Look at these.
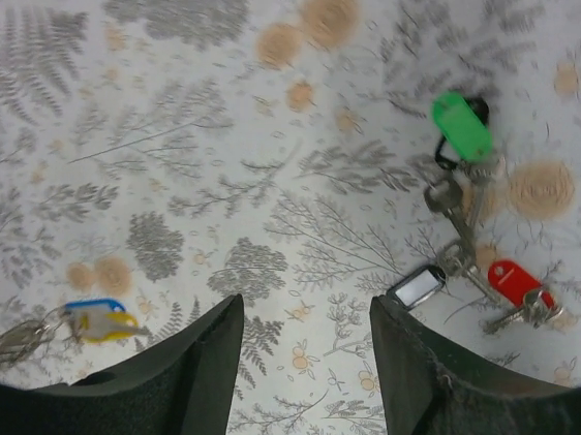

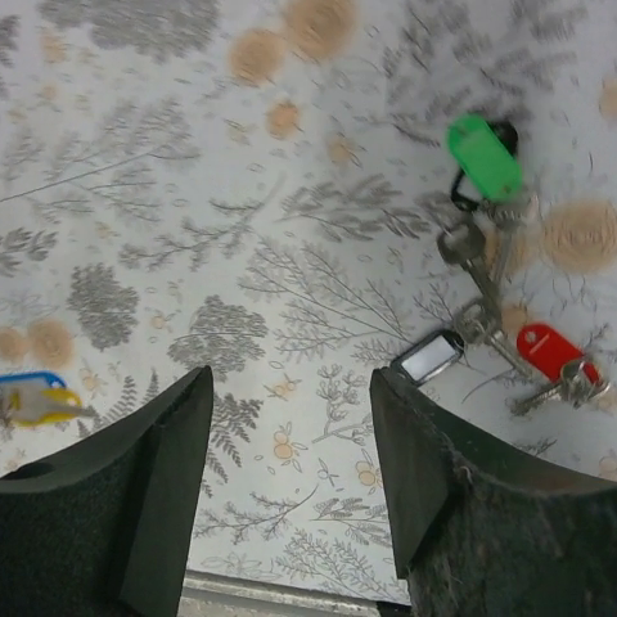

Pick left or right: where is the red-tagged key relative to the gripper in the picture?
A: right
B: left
A

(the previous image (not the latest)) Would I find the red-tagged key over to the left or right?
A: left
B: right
B

